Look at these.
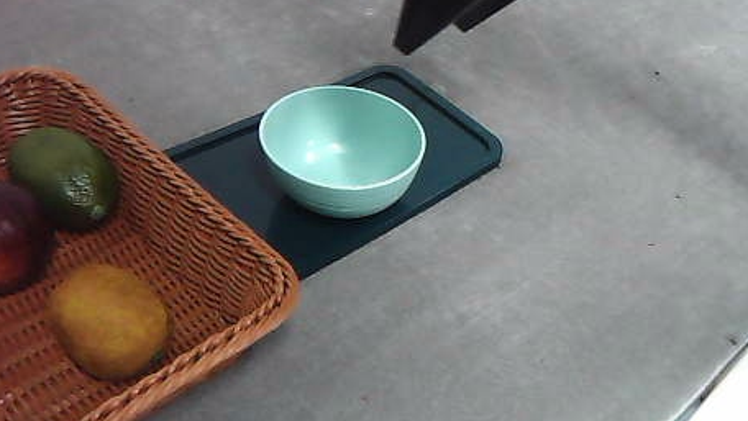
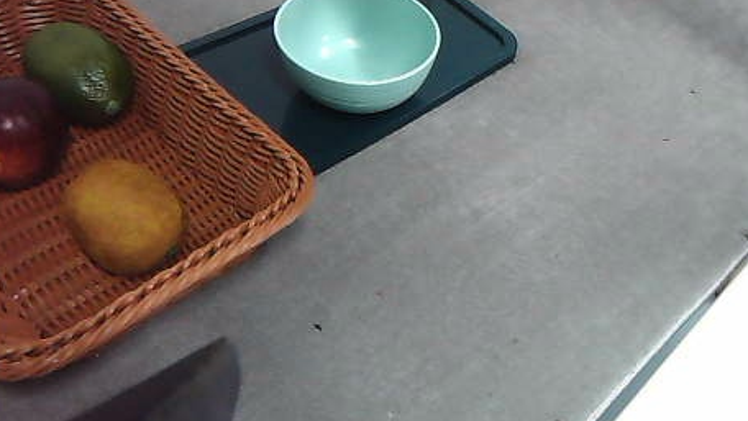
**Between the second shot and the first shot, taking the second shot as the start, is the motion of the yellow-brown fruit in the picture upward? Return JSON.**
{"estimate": "no"}

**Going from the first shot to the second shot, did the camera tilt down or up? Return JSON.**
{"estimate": "down"}

